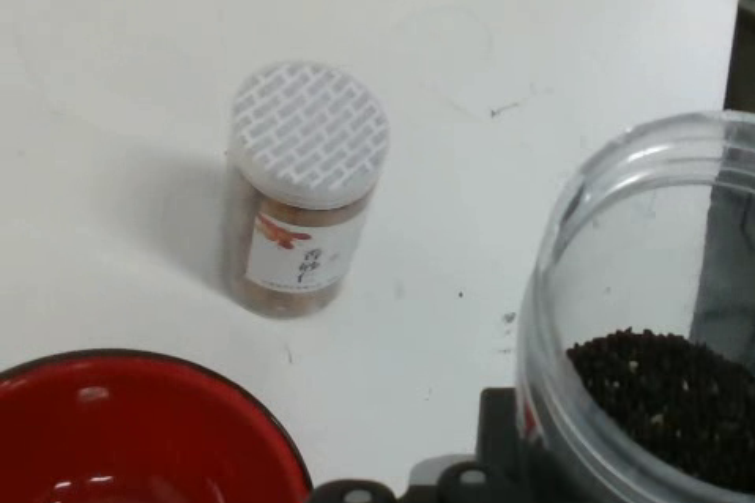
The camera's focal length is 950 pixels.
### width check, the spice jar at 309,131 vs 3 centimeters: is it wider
yep

